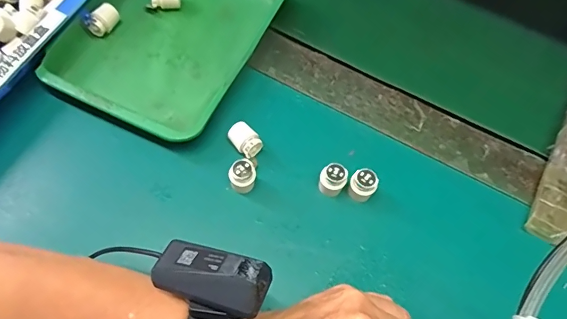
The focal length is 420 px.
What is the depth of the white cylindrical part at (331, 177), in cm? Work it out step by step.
Edge pixels: (333, 162), (333, 196)
Real span ≈ 2.8 cm
Span in the image = 196 - 162 = 34 px
Distance = focal length * real span / span in the image = 420 * 2.8 / 34 = 34.6 cm
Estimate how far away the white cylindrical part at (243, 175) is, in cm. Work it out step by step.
Edge pixels: (242, 157), (242, 194)
Real span ≈ 3.0 cm
Span in the image = 194 - 157 = 37 px
Distance = focal length * real span / span in the image = 420 * 3.0 / 37 = 34.1 cm
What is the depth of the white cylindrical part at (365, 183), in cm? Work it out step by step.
Edge pixels: (364, 167), (364, 202)
Real span ≈ 2.8 cm
Span in the image = 202 - 167 = 35 px
Distance = focal length * real span / span in the image = 420 * 2.8 / 35 = 33.6 cm
